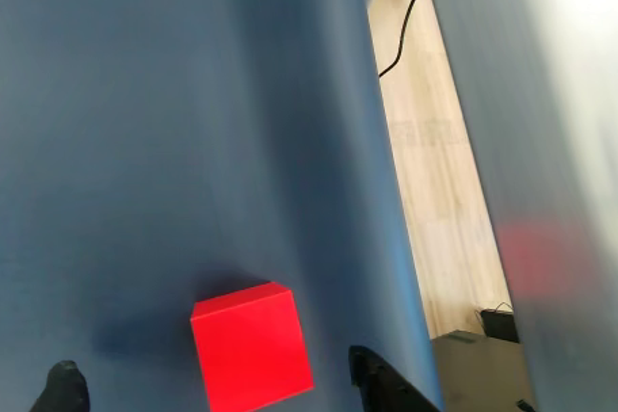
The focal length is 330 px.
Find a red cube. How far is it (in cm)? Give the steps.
Location: (247, 330)
Edges: (201, 363), (303, 339)
Apparent span = sqrt((303 - 201)^2 + (363 - 339)^2) = 105 px
Actual span ≈ 3.8 cm
Depth = focal length * actual span / apparent span = 330 * 3.8 / 105 = 11.9 cm
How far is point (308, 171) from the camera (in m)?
0.171
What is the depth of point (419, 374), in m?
0.176
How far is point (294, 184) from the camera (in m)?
0.169
